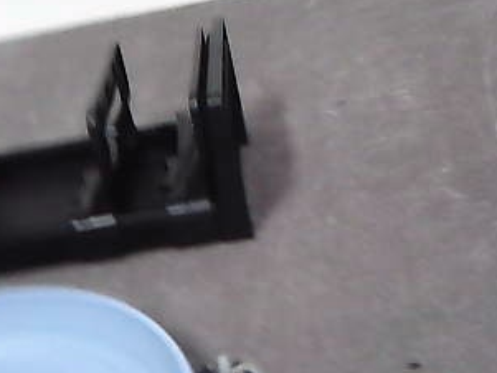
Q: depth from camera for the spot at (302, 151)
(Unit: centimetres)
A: It's roughly 45.0 cm from the lens.
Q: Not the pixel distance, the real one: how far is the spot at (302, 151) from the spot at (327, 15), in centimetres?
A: Straight line: 22.8 cm.
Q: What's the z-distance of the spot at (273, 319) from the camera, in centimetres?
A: Maybe 32.4 cm.
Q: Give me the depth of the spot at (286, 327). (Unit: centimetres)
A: 31.8 cm from the camera.
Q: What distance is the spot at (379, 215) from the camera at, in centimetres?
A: 37.7 cm from the camera.
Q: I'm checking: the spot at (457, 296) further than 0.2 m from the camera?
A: Yes
